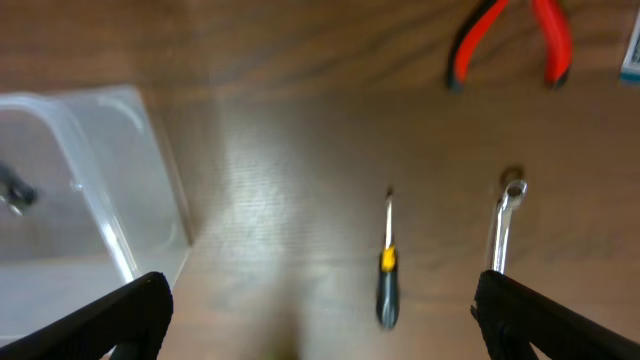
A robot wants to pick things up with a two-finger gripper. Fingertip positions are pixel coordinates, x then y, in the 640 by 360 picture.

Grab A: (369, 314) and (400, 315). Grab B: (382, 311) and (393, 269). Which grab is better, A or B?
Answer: A

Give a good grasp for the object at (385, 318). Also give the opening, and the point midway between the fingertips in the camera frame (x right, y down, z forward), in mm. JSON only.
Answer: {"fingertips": [[367, 282], [409, 283]], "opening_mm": 41, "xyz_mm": [71, 103, 320]}

